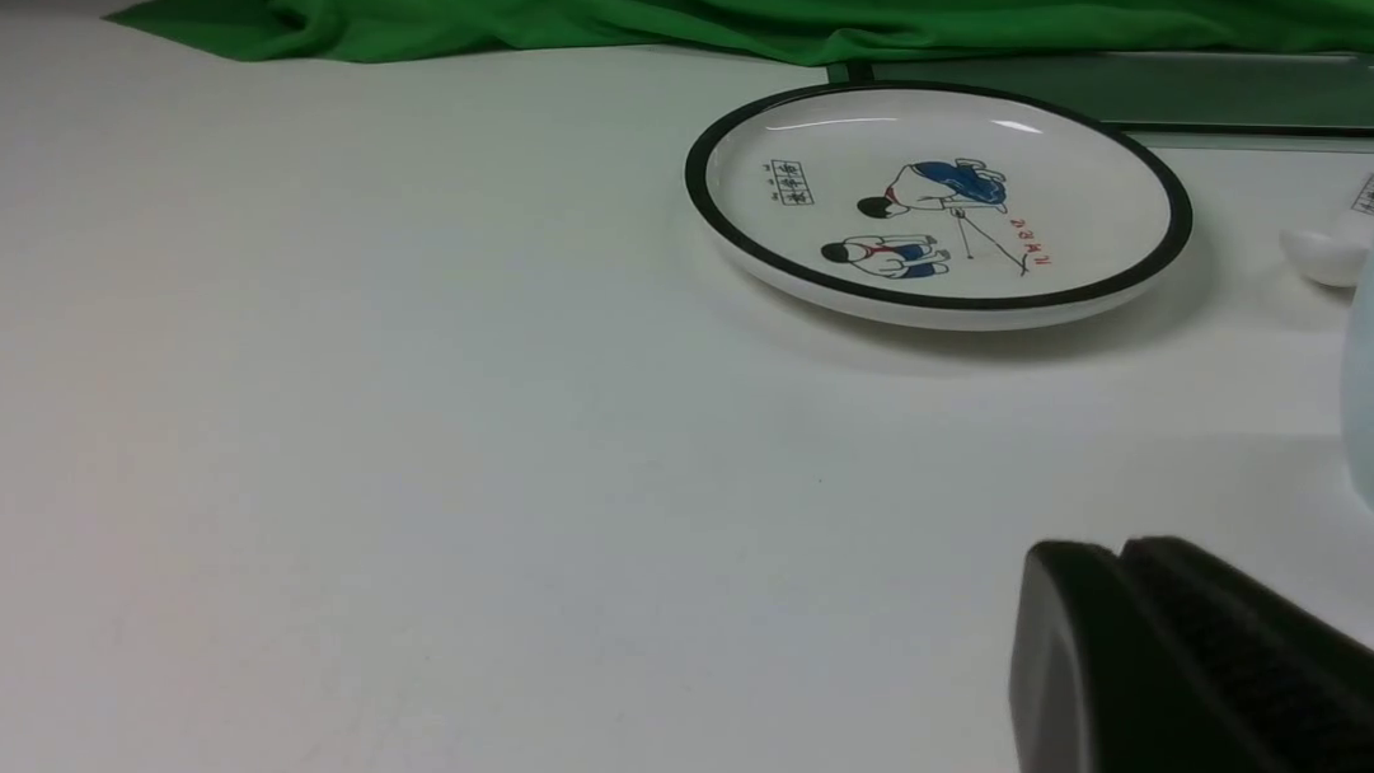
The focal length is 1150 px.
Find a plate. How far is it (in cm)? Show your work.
Location: (934, 204)
Edges: (687, 176), (1189, 235)
Size in pixels = √((1189 - 687)² + (235 - 176)²) = 505 px
Actual size ≈ 18.3 cm
Depth = focal length × actual size / size in pixels = 1150 × 18.3 / 505 = 41.7 cm
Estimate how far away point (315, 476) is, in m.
0.337
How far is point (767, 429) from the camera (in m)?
0.355
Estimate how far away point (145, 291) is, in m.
0.419
